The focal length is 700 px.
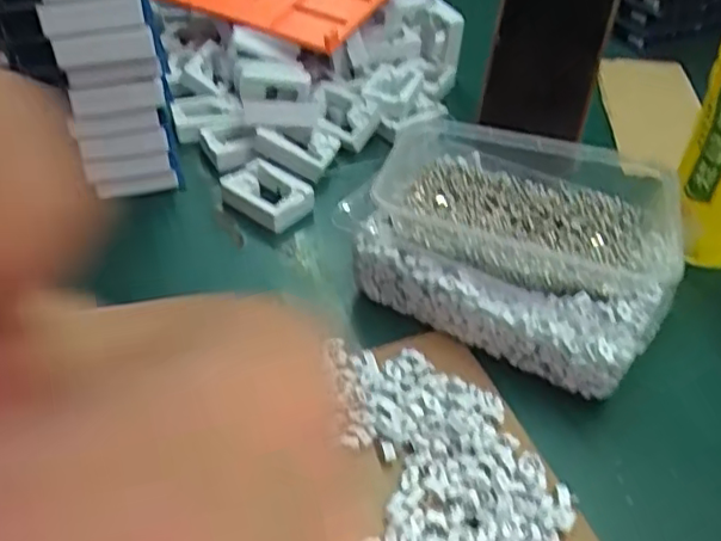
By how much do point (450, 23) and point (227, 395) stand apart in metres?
0.389

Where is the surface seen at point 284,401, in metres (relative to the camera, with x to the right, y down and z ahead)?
(-0.042, 0.073, 0.390)

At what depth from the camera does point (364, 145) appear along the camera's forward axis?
22.05 inches

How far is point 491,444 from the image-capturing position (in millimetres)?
348

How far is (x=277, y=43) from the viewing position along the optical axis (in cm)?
65.3

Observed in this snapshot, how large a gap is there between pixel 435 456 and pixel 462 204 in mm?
161

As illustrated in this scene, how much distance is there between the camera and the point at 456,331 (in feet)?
1.321

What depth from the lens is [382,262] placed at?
1.336 ft

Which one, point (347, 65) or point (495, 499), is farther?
point (347, 65)

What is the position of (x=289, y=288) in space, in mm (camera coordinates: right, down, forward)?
(-46, 12, 455)

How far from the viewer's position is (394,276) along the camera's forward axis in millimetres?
410

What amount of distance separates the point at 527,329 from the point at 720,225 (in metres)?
0.169

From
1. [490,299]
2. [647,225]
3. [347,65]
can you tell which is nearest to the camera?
[490,299]

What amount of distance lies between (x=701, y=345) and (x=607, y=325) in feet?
0.253

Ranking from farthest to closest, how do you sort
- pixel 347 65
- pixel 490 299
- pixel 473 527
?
pixel 347 65 → pixel 490 299 → pixel 473 527

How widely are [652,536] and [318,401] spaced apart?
0.177 m

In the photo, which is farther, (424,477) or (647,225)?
(647,225)

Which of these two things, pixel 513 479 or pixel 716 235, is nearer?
pixel 513 479

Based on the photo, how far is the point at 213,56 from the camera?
63.2cm

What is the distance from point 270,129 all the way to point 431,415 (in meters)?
0.281

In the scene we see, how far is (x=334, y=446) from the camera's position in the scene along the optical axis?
360 mm

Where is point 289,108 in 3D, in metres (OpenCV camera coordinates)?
(-0.057, -0.131, 0.566)

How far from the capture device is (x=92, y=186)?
0.583 metres
